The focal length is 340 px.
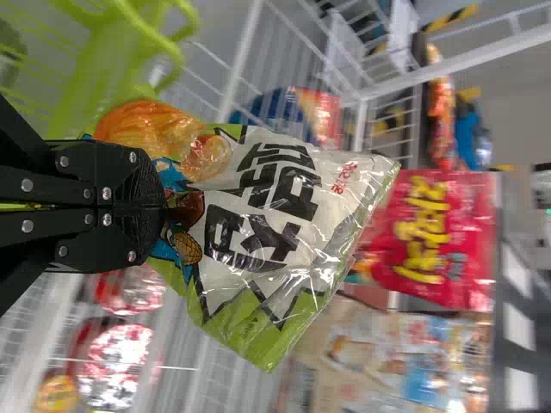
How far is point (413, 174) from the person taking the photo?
0.401 m

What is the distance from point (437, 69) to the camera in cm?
49.6

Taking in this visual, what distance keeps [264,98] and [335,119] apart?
0.117m

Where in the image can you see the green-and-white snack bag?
(283,198)

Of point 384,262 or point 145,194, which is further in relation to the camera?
point 384,262

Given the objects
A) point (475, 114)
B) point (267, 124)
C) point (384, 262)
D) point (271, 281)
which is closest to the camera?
point (271, 281)

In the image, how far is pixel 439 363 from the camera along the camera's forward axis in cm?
31.3

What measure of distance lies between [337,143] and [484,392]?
370 millimetres

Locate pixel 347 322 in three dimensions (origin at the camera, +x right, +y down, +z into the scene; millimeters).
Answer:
(71, 123, 354)

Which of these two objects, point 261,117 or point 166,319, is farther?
point 261,117

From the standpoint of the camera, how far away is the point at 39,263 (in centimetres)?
10.6

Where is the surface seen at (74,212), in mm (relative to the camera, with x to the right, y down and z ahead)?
(-69, 3, 113)

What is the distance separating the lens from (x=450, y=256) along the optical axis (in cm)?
35.8

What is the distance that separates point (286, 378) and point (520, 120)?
6.613ft

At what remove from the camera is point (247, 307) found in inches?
6.04

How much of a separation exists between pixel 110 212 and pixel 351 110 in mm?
521

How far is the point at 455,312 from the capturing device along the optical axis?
0.332 meters

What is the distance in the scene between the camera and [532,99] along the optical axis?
1675 millimetres
